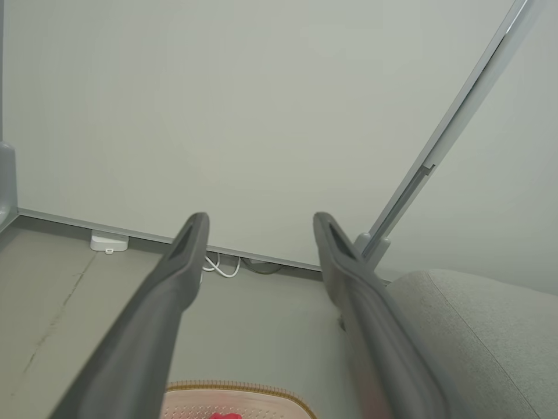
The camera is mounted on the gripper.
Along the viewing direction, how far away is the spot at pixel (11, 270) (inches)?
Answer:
24.5 in.
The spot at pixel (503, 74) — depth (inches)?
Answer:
27.1 in.
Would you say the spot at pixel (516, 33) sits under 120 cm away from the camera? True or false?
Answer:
True.
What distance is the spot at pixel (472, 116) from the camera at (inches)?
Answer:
29.2 in.
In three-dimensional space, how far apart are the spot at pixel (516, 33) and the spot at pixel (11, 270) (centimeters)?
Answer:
129.3 cm.
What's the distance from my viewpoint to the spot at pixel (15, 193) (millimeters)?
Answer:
659 mm.
